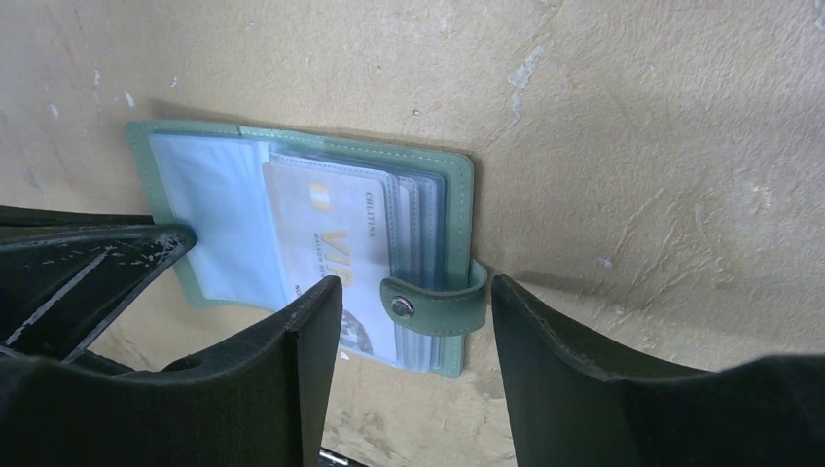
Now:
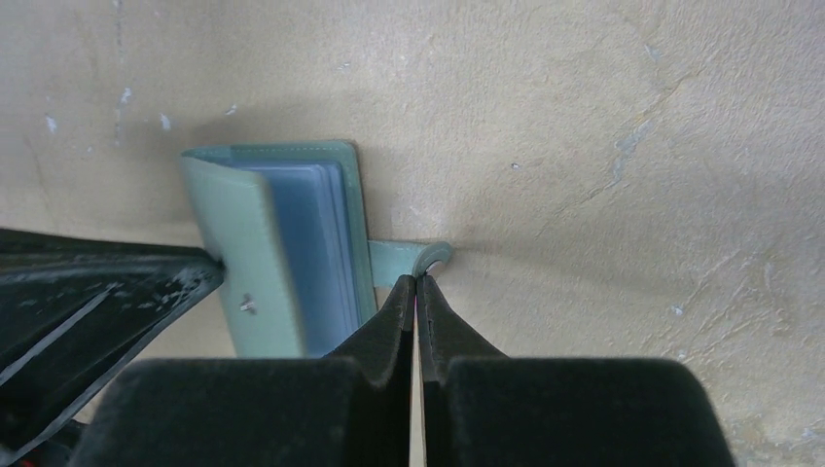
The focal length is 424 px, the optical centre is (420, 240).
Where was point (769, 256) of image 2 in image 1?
[697, 195]
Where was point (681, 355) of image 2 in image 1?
[618, 312]
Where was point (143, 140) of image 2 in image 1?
[118, 118]
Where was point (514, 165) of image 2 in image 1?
[415, 112]
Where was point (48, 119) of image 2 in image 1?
[51, 106]
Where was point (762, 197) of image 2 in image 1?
[678, 125]
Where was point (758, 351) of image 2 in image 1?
[702, 307]
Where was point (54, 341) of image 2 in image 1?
moved
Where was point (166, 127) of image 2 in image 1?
[132, 104]
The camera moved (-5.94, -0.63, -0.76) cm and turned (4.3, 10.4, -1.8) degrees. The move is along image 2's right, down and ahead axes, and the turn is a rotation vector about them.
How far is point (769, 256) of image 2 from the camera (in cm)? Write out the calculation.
In image 1: (697, 195)
Lens distortion: small
Without the rotation = (697, 195) rotated by (-4.3, -10.4, 1.8) degrees = (598, 236)
Disparity in x = 598 − 769 = -171 px
Pixels from centre = 598 − 420 = 178 px
Depth = (focal length × move right − pixels from centre × move ahead) ÷ disparity = (424 × (-5.94) − 178 × (-0.76)) ÷ (-171) = (-2518.56 − (-135.28)) ÷ (-171) = -2383.28 ÷ (-171) = 13.9 cm
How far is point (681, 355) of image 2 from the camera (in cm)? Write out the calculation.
In image 1: (618, 312)
Lens distortion: small
Without the rotation = (618, 312) rotated by (-4.3, -10.4, 1.8) degrees = (530, 344)
Disparity in x = 530 − 681 = -151 px
Pixels from centre = 530 − 420 = 110 px
Depth = (focal length × move right − pixels from centre × move ahead) ÷ disparity = (424 × (-5.94) − 110 × (-0.76)) ÷ (-151) = (-2518.56 − (-83.6)) ÷ (-151) = -2434.96 ÷ (-151) = 16.1 cm
